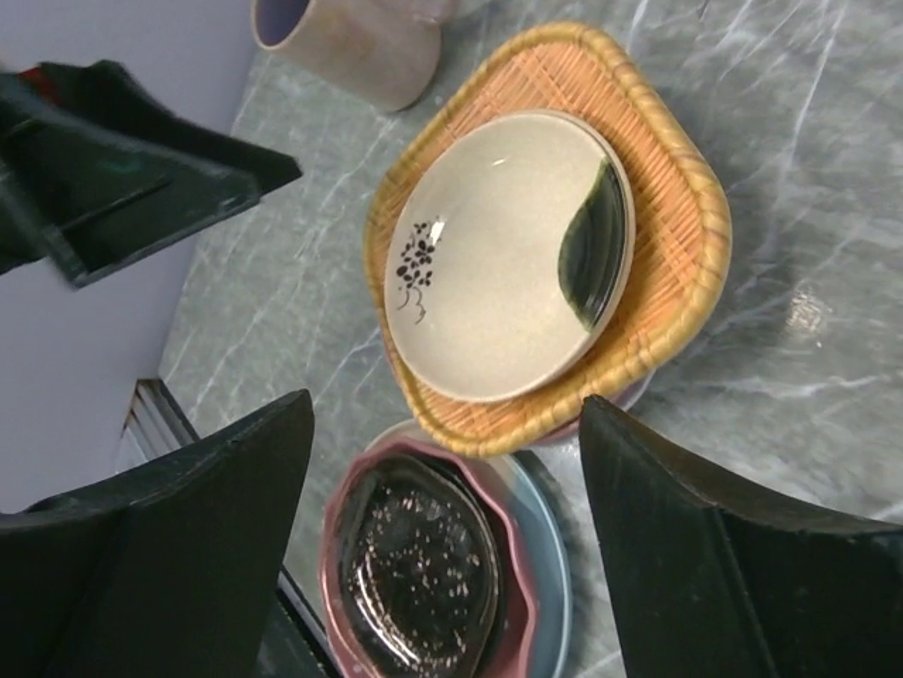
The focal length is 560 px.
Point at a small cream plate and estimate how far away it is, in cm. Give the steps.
Location: (512, 246)
Endpoints: (442, 393), (578, 121)
Size in pixels = √((578 - 442)² + (393 - 121)²) = 304 px
True size ≈ 15.1 cm
Distance = focal length × true size / size in pixels = 560 × 15.1 / 304 = 27.8 cm
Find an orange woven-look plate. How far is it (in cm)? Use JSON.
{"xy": [566, 67], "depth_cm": 28.3}
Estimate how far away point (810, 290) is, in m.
0.260
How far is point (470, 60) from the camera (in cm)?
41.4
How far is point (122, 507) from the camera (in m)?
0.072
